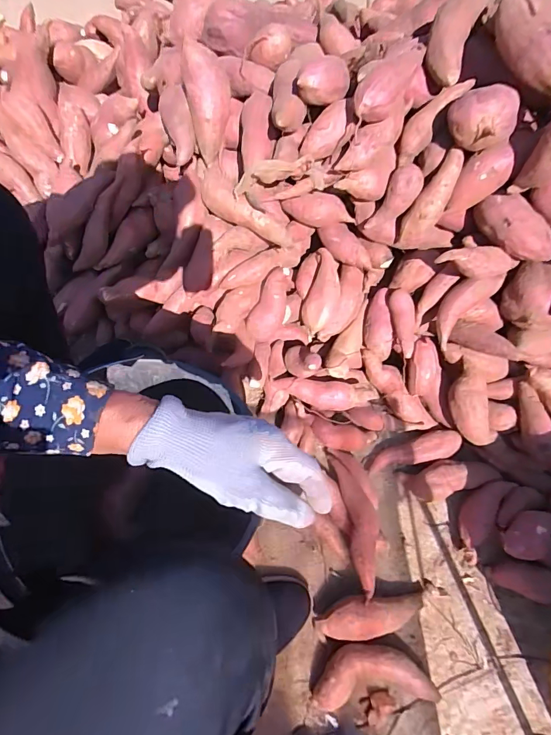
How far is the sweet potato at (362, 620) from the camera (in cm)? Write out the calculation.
Edge pixels: (314, 620), (416, 613)
True size ≈ 14.3 cm
Size in pixels = √((416 − 314)² + (620 − 613)²) = 102 px
Focal length ≈ 410 px
Depth = focal length × true size ÷ size in pixels = 410 × 14.3 ÷ 102 = 57.5 cm
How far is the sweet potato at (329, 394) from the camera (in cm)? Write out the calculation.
Edge pixels: (270, 387), (377, 397)
True size ≈ 17.6 cm
Size in pixels = √((377 − 270)² + (397 − 387)²) = 107 px
Depth = focal length × true size ÷ size in pixels = 410 × 17.6 ÷ 107 = 67.4 cm
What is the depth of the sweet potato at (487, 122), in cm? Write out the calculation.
Edge pixels: (446, 118), (517, 118)
True size ≈ 8.9 cm
Size in pixels = 517 − 446 = 71 px
Depth = focal length × true size ÷ size in pixels = 410 × 8.9 ÷ 71 = 51.4 cm
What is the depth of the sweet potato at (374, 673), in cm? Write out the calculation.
Edge pixels: (310, 699), (436, 687)
True size ≈ 17.2 cm
Size in pixels = √((436 − 310)² + (699 − 687)²) = 127 px
Depth = focal length × true size ÷ size in pixels = 410 × 17.2 ÷ 127 = 55.5 cm
